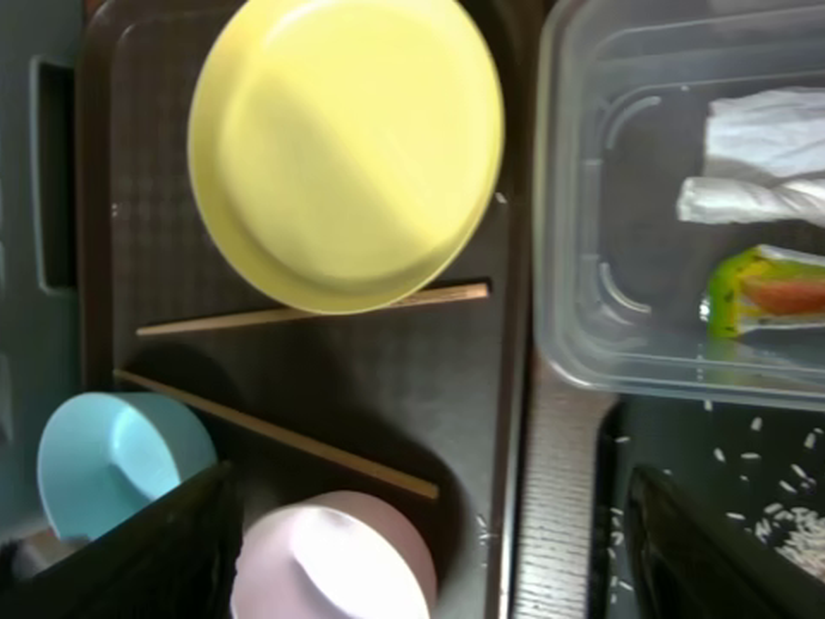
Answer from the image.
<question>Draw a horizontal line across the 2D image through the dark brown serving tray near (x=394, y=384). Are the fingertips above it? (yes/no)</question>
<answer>No.</answer>
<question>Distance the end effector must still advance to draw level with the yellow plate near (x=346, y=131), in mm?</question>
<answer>Along the tool axis, the yellow plate near (x=346, y=131) sits beyond the tool tip by 252 mm.</answer>
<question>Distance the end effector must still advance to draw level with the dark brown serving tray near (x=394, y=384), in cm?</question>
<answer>Counting only the direction the gripper points, the dark brown serving tray near (x=394, y=384) is ahead of the jaw tips by 20.0 cm.</answer>
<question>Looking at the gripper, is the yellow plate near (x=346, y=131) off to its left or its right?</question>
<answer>From the hand's current position, the yellow plate near (x=346, y=131) is to the left.</answer>
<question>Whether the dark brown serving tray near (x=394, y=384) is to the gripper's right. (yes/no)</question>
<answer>no</answer>
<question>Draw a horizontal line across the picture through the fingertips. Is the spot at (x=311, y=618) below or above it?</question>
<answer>In the picture, the spot at (x=311, y=618) is below the fingertips.</answer>
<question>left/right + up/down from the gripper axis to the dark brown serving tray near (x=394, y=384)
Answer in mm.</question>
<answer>The sideways and vertical offset from the gripper's axis to the dark brown serving tray near (x=394, y=384) is 20 mm left and 101 mm down.</answer>
